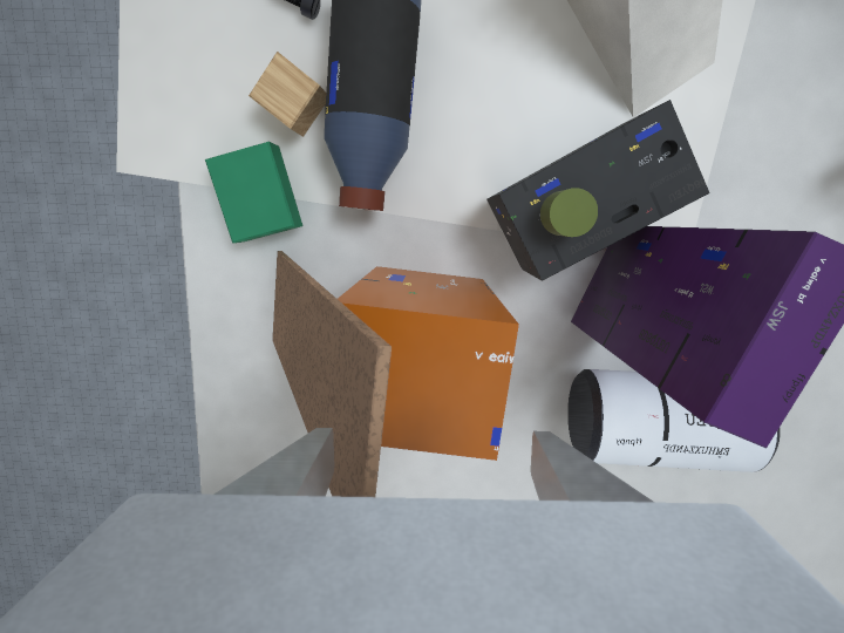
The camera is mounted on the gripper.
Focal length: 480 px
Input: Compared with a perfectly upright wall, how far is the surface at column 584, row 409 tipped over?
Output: 0 deg
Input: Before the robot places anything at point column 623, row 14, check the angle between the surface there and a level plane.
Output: 89 deg
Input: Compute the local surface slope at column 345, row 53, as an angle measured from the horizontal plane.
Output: 28 deg
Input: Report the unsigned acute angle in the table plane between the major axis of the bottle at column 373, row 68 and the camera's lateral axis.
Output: 84 deg
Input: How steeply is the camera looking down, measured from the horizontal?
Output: 78 deg
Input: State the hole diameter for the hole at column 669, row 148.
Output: 1 cm
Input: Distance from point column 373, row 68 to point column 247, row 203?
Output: 12 cm
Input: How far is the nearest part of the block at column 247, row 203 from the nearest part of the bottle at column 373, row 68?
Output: 4 cm
